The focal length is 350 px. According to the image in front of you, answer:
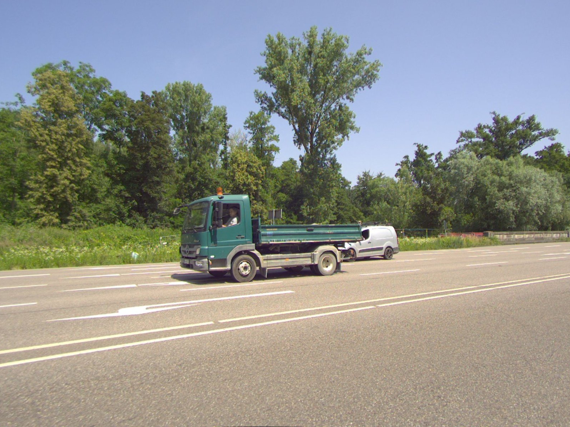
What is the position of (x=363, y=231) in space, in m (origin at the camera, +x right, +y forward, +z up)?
(2.81, 12.75, -0.63)

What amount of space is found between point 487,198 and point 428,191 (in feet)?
56.3

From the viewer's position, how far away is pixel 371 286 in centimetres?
856

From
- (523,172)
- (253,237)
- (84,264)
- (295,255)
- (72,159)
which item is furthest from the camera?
(523,172)

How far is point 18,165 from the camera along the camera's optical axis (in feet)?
93.0

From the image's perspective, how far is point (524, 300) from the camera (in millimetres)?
6911

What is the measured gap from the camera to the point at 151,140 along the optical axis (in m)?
33.6

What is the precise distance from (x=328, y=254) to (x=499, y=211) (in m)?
50.8

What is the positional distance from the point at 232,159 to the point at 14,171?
25.2 m

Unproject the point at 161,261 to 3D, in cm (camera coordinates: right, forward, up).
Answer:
(-622, 1722, -231)

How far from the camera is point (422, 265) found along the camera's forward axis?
13808 mm

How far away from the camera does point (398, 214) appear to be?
4574cm

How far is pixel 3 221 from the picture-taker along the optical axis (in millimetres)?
28039

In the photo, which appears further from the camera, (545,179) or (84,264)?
(545,179)

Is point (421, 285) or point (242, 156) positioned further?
point (242, 156)

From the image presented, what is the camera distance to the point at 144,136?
32697mm

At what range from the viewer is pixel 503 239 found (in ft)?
128

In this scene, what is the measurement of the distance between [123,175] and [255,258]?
2754 cm

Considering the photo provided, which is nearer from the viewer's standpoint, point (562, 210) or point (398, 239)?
point (398, 239)

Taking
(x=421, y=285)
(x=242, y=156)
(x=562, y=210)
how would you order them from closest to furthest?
(x=421, y=285) → (x=242, y=156) → (x=562, y=210)

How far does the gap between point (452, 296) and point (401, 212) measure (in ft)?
128

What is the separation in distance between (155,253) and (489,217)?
2078 inches

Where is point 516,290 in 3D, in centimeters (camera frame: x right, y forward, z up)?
(498, 788, -161)
